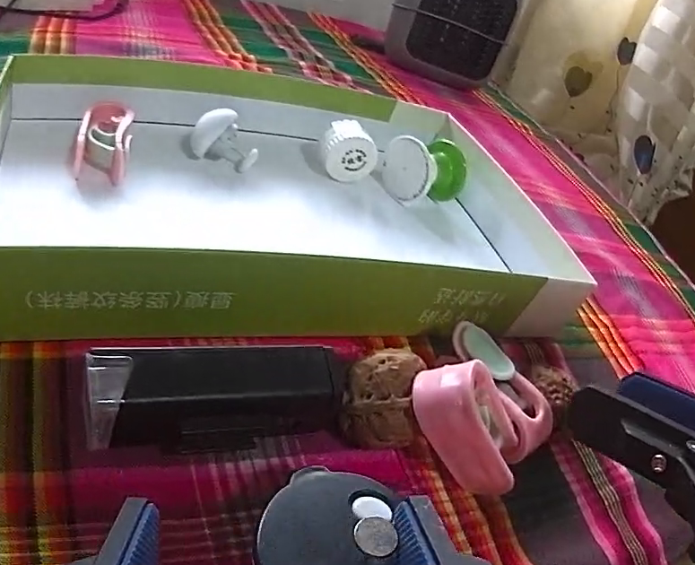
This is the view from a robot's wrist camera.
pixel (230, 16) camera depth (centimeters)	46.9
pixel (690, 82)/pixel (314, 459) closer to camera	pixel (314, 459)
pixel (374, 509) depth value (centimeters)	12.3
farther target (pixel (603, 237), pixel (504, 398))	pixel (603, 237)
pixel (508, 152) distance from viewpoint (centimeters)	43.2
